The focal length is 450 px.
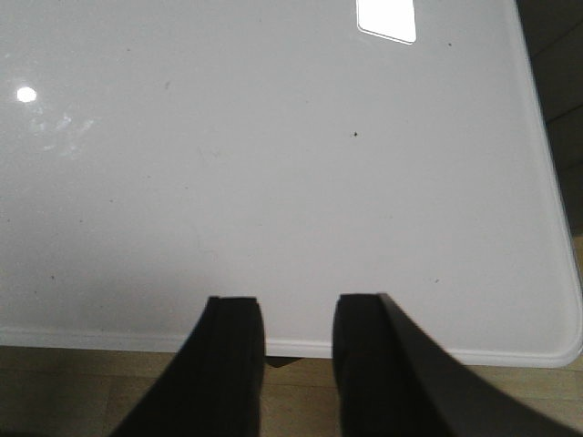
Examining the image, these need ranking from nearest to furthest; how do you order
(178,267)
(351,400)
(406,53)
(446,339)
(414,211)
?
1. (351,400)
2. (178,267)
3. (446,339)
4. (414,211)
5. (406,53)

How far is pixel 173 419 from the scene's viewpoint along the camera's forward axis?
71mm

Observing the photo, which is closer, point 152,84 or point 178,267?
point 178,267

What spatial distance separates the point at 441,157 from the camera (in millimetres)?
386

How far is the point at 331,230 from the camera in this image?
0.326 metres

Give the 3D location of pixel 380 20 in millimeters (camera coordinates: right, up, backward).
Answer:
(86, 176, -423)

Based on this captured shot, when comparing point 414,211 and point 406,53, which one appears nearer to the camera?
point 414,211

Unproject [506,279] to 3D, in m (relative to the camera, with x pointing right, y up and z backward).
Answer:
(0.173, -0.057, -0.360)

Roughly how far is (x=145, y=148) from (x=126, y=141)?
0.013 metres

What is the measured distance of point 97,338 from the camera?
0.255 metres

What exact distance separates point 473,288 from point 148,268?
240mm

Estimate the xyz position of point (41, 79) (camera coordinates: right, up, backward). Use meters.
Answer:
(-0.163, 0.085, -0.298)

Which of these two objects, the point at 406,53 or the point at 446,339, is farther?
the point at 406,53

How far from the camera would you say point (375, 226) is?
0.340 metres

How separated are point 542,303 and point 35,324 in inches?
14.22

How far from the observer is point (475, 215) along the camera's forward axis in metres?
0.375

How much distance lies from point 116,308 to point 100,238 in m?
0.044

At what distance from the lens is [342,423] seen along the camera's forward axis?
0.317ft

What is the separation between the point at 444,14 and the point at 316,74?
17.7cm

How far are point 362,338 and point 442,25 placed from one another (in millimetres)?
433

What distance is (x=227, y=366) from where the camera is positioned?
0.271 feet

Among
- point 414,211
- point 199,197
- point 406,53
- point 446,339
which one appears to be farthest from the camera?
point 406,53

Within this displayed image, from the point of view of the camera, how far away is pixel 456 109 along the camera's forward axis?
0.412 m
